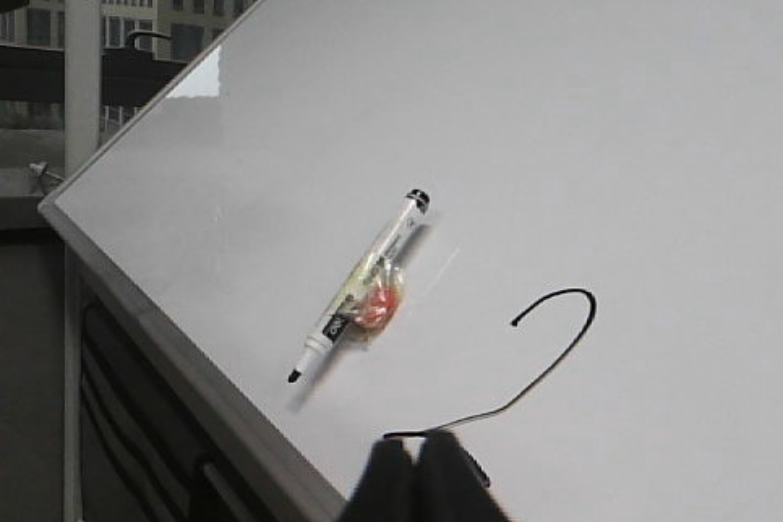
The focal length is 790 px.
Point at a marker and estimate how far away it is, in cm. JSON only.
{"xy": [391, 239], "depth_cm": 47.0}
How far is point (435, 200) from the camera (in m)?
0.516
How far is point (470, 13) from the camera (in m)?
0.664
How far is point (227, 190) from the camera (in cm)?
70.2
